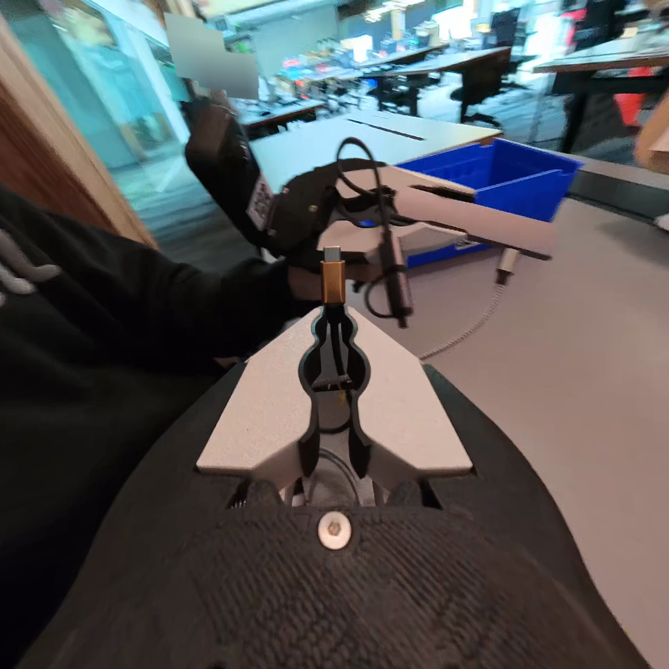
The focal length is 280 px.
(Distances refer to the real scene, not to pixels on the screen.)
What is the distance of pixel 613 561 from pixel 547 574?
225mm

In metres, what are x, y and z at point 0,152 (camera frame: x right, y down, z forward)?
(-0.644, -0.351, 0.542)

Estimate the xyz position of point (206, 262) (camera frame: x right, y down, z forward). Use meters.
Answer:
(-1.108, -0.621, 2.422)

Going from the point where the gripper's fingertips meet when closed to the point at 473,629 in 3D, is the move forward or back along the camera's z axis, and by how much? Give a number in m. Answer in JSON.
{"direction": "back", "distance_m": 0.113}

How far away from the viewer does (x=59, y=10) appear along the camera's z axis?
350.7cm

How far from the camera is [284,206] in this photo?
0.240 m

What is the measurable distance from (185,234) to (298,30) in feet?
15.344

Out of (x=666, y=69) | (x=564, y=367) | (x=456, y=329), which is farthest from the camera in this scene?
(x=666, y=69)

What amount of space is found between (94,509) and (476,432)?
283mm

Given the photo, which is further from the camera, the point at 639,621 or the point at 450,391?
the point at 639,621

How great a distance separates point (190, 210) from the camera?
3.618 meters

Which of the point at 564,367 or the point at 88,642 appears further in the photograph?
the point at 564,367

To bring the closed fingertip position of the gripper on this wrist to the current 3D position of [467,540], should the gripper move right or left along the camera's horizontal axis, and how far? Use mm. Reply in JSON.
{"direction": "right", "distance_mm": 23}

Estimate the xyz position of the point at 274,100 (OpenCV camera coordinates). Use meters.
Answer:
(-0.670, -2.606, 3.126)

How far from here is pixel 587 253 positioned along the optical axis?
40.3cm

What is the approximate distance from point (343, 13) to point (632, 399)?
23.740 feet

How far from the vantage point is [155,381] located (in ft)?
1.097

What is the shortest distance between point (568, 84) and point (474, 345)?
7.476 ft

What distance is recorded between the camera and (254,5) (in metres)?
4.547

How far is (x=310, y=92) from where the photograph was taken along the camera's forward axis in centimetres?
473.7

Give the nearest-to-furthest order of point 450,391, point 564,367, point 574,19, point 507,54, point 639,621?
point 450,391, point 639,621, point 564,367, point 507,54, point 574,19

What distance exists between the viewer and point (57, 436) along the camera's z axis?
222 mm

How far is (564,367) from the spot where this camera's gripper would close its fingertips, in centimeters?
27.3

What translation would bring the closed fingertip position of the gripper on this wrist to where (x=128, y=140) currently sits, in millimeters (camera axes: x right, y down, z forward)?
(-3190, -2992, 4191)

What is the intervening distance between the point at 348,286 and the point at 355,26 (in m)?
6.922

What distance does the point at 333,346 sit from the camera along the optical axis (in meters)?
0.152
